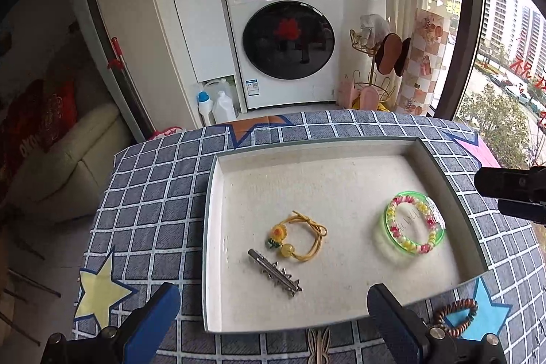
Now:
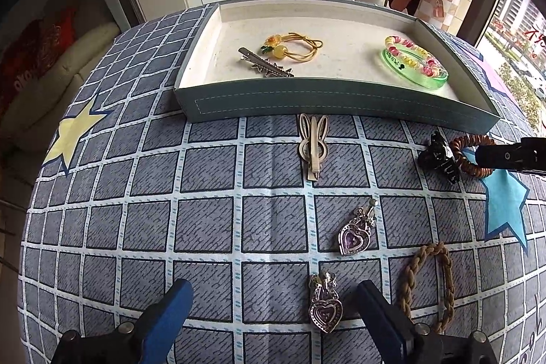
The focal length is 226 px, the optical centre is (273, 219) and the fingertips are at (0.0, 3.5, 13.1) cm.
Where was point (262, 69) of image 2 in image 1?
[272, 276]
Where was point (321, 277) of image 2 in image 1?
out of view
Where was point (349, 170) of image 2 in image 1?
out of view
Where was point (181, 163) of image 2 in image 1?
out of view
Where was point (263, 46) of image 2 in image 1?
[269, 238]
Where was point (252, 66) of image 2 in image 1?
[263, 272]
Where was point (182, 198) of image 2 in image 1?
out of view
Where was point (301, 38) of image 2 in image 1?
[306, 220]
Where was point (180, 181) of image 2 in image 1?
out of view
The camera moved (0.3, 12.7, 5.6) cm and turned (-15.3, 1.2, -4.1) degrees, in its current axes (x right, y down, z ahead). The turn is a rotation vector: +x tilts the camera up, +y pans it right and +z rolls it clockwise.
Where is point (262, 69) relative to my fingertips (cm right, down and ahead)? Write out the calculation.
Match in image 1: (272, 276)
Lens distortion: too large to triangulate
Depth ~ 16.5 cm
Right of the camera ~ -0.9 cm
Down from the camera ~ -13.1 cm
From the fingertips = (right, down, depth) - fingertips = (-0.9, -13.1, 16.5) - (0.0, 3.5, 13.1) = (-0.9, -16.6, 3.4) cm
Would closing now pinch that exact spot? no
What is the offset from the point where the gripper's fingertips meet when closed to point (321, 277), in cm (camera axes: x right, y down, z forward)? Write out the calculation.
Match in image 1: out of view, so can't triangulate
Depth ~ 11.5 cm
Right of the camera ~ 2.5 cm
Down from the camera ~ 3.1 cm
From the fingertips = (right, down, depth) - fingertips = (2.5, 3.1, 11.5) - (0.0, 3.5, 13.1) = (2.5, -0.4, -1.6) cm
Would closing now pinch that exact spot? maybe
